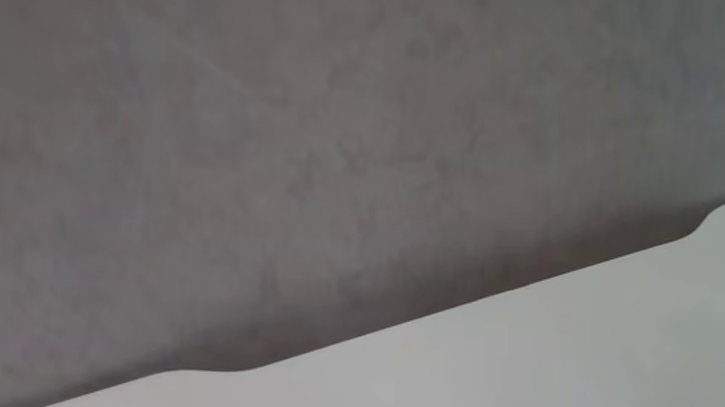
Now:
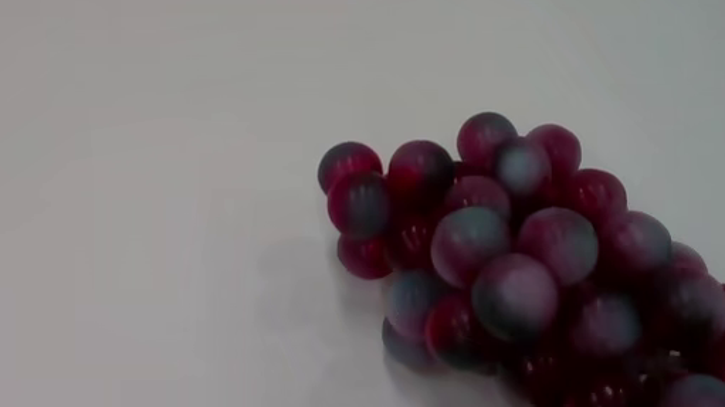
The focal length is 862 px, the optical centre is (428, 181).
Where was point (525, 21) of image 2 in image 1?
out of view
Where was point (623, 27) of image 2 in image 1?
out of view
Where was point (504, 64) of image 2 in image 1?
out of view
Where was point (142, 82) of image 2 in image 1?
out of view
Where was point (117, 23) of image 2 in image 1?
out of view
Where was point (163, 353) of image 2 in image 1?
out of view
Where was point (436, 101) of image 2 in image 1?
out of view
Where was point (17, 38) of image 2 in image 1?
out of view
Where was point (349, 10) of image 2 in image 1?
out of view
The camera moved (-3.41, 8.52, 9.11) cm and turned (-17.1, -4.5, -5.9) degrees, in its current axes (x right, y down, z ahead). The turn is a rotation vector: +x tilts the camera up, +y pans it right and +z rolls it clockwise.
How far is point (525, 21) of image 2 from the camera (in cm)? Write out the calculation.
Match in image 1: out of view, so can't triangulate
Depth: about 36.6 cm
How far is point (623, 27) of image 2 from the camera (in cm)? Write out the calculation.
Match in image 1: out of view, so can't triangulate
Depth: about 36.0 cm
